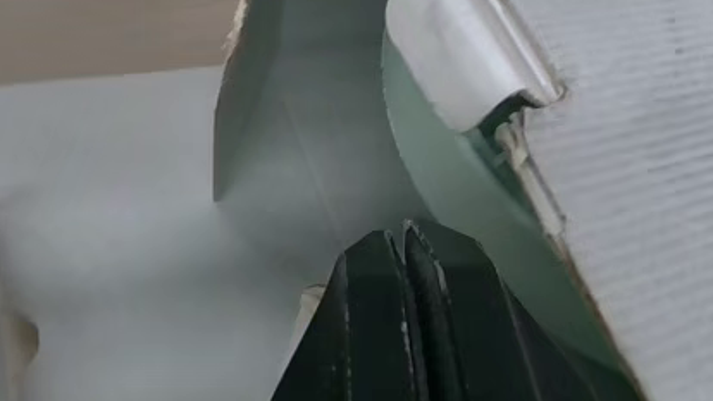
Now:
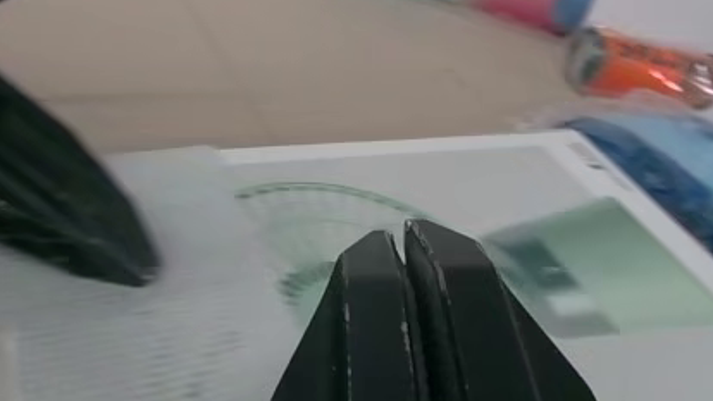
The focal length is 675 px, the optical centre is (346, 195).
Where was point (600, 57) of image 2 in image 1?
out of view
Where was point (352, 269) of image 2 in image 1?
on the gripper
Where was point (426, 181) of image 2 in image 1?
out of view
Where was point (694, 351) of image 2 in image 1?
out of view
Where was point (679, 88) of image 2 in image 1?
out of view
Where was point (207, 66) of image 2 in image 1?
out of view
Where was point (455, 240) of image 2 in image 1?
on the gripper
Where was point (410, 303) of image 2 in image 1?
on the gripper
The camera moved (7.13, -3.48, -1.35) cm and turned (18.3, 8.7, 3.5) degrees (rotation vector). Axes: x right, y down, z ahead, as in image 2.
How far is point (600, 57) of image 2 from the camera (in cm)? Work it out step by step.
Match in image 1: out of view, so can't triangulate
Estimated depth ≈ 50.4 cm
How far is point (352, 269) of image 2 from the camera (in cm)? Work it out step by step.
Match in image 1: it moves with the camera, so can't triangulate
Estimated depth ≈ 7.9 cm
